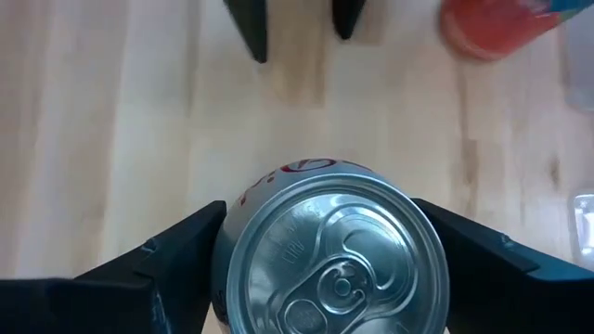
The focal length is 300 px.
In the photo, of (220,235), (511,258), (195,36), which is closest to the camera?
(511,258)

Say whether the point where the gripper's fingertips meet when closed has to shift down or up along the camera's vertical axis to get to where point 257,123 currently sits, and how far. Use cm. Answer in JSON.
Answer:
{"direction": "up", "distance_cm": 4.7}

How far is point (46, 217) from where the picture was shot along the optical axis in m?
0.18

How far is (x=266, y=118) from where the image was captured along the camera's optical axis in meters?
0.20

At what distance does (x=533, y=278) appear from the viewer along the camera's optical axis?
0.06 metres

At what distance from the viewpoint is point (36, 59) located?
0.623 feet

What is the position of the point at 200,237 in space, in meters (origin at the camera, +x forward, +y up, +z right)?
(0.083, -0.020, -0.026)

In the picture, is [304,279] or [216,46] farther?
[216,46]

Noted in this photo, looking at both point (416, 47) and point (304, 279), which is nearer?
point (304, 279)

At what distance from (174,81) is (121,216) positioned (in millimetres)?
92

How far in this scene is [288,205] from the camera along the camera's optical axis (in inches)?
3.12

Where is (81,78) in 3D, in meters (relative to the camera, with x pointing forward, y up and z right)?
(0.191, 0.056, -0.137)

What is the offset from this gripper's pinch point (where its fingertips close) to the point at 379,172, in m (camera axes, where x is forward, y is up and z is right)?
(0.097, 0.015, 0.047)

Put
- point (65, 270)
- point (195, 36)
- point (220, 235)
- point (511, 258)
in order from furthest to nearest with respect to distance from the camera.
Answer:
point (195, 36) > point (65, 270) > point (220, 235) > point (511, 258)

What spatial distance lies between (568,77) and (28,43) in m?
0.39

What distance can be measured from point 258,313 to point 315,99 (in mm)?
157

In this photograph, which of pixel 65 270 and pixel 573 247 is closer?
pixel 65 270

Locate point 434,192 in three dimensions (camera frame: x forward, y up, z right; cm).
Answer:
(20.9, -1.8, 9.7)

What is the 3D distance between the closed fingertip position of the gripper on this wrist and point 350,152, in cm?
10.4

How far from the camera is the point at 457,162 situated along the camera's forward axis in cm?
21.3

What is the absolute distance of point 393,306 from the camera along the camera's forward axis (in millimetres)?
82

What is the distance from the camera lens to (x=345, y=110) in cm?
20.9

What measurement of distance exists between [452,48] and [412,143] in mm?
82

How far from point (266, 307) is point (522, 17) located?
206mm

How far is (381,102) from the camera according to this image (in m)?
0.21

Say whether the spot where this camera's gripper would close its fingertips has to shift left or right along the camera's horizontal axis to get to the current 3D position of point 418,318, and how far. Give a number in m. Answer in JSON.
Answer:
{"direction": "right", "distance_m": 0.023}

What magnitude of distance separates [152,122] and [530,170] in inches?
10.52
